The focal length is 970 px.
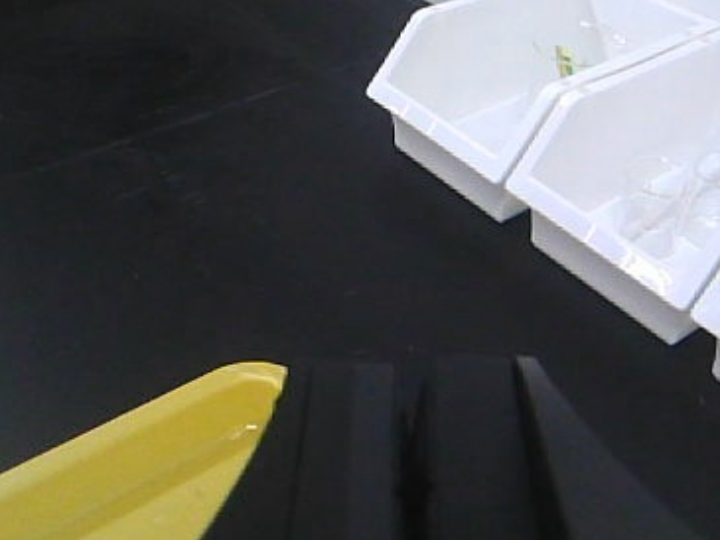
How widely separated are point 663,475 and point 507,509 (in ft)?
1.592

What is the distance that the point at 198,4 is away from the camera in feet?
3.243

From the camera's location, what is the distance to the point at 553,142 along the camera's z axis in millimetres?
649

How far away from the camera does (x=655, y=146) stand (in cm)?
72.3

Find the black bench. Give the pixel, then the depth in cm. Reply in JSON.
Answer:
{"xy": [70, 184], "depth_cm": 75.1}

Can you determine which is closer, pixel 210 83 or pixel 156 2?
pixel 210 83

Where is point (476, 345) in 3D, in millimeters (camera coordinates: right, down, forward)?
(74, 48, 626)

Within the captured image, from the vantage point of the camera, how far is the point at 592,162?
0.685 metres

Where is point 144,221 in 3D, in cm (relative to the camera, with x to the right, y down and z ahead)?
(-15.6, -3.6, 71.7)

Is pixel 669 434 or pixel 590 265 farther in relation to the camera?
pixel 590 265

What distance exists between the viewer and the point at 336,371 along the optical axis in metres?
0.114

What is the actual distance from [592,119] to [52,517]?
1.361 ft

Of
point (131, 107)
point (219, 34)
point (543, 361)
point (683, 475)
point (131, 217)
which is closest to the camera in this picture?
point (683, 475)

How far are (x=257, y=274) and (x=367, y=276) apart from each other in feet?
0.248

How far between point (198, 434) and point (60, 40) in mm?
522

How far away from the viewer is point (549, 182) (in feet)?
2.180

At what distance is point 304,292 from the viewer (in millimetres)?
661

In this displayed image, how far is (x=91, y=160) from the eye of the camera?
0.774 meters

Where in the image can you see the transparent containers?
(673,198)
